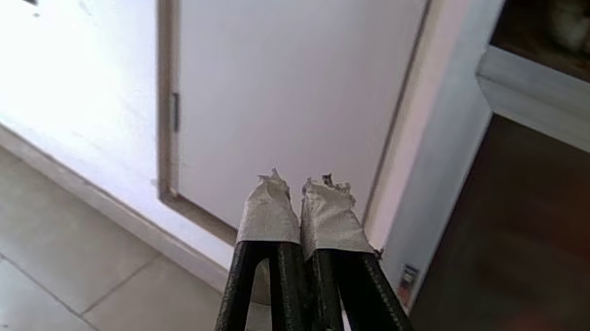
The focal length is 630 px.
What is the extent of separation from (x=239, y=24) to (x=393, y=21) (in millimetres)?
323

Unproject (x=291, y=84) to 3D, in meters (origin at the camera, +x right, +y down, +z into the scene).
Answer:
(-0.008, -0.152, 1.235)

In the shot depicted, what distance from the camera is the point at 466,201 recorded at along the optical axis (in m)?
0.861

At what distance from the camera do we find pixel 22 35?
1.649 m

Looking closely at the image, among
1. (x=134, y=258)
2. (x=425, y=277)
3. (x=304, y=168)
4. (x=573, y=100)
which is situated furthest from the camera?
(x=134, y=258)

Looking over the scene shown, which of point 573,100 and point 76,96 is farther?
point 76,96

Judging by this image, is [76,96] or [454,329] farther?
[76,96]

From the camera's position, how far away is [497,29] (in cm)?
75.3

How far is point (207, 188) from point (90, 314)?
43.2 centimetres

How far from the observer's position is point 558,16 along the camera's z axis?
76.0 centimetres

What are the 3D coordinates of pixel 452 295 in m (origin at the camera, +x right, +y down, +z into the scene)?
(0.235, 0.195, 0.951)

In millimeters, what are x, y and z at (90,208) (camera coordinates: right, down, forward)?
(-595, 125, 1812)

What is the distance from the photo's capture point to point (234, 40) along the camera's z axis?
49.70 inches

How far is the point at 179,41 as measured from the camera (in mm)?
1357

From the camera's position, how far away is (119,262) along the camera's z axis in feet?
5.488

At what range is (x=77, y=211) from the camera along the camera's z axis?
1.799m

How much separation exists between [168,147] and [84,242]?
16.27 inches

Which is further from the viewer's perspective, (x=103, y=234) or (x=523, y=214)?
(x=103, y=234)

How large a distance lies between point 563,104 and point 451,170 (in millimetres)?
171

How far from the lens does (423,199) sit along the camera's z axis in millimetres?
899

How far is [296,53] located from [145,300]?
77.9 cm

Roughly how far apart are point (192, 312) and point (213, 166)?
39.0 centimetres

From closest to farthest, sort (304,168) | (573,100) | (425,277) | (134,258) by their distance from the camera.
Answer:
(573,100)
(425,277)
(304,168)
(134,258)
